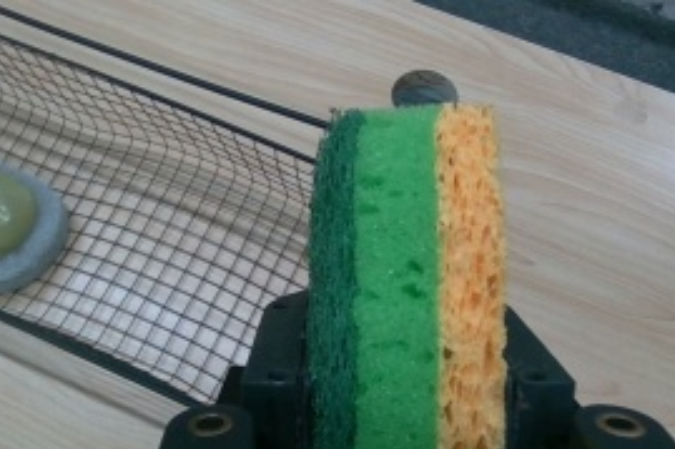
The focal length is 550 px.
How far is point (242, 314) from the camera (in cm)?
34.2
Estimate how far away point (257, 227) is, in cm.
36.3
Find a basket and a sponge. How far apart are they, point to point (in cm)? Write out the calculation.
Basket: at (181, 191), depth ≈ 37.0 cm
Sponge: at (407, 244), depth ≈ 7.2 cm
Offset across the image ≈ 13.3 cm
Depth offset = 37.0 - 7.2 = 29.8 cm
Distance = √(offset across the image² + depth offset²) = √(13.3² + 29.8²) = 32.6 cm
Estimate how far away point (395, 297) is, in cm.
7.1
